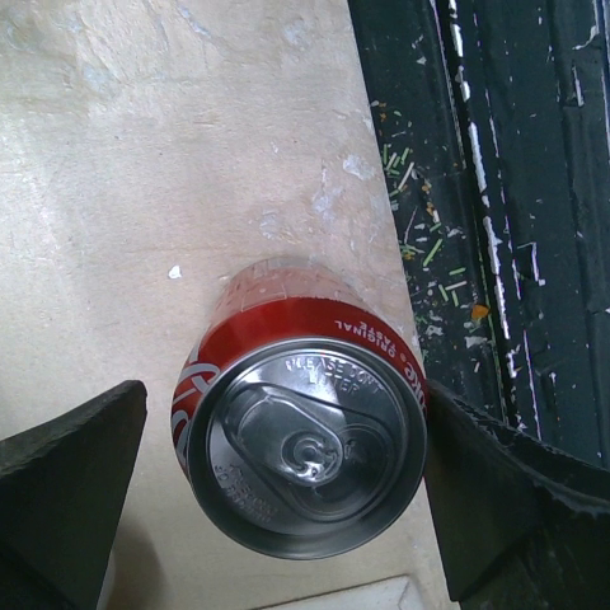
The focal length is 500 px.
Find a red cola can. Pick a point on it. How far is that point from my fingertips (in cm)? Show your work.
Where the fingertips would meet: pixel (278, 392), depth ≈ 14.8 cm
Red cola can: pixel (298, 418), depth ≈ 10.7 cm
Forward = object depth - fingertip depth = 10.7 - 14.8 = -4.1 cm
Right of the fingertips ≈ 0.6 cm
Down from the fingertips ≈ -0.1 cm
Distance = sqrt(forward^2 + right^2 + down^2) = sqrt((-4.1)^2 + 0.6^2 + (-0.1)^2) = 4.1 cm
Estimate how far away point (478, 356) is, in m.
0.25
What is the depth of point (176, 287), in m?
0.21
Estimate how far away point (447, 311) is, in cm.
24.3
